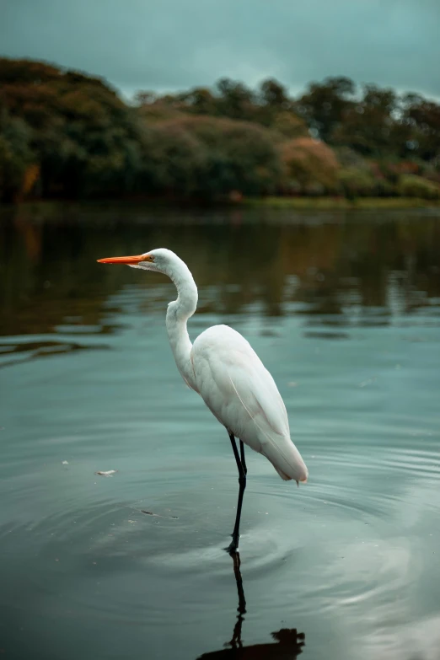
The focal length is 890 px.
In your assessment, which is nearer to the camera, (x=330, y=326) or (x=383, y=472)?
(x=383, y=472)

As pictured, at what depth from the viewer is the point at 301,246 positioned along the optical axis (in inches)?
1266

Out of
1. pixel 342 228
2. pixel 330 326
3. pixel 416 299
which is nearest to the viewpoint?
pixel 330 326

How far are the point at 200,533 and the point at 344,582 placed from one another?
3.39 feet

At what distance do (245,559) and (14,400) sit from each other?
171 inches

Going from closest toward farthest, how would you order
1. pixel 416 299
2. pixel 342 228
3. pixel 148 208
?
pixel 416 299 < pixel 342 228 < pixel 148 208

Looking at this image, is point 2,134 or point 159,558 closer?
point 159,558

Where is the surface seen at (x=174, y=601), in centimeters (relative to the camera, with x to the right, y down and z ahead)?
(-23, 138, 454)

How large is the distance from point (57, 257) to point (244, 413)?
21.1 metres

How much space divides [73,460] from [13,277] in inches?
538

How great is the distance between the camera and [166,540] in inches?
208

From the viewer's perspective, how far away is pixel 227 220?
5791cm

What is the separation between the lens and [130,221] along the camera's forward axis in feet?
174

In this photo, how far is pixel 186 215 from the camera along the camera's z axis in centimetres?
6438

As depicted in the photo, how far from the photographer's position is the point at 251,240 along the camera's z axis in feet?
117

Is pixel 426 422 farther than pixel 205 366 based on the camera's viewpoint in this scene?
Yes

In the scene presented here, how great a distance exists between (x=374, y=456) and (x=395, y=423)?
1.05 m

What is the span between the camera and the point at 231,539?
5312 mm

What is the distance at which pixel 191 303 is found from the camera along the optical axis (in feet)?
18.8

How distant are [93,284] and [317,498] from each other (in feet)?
45.6

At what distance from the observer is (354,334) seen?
42.2 ft

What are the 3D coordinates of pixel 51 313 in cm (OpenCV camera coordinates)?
(-274, -26, 1458)

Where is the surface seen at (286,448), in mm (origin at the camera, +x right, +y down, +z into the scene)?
(376, 670, 5082)
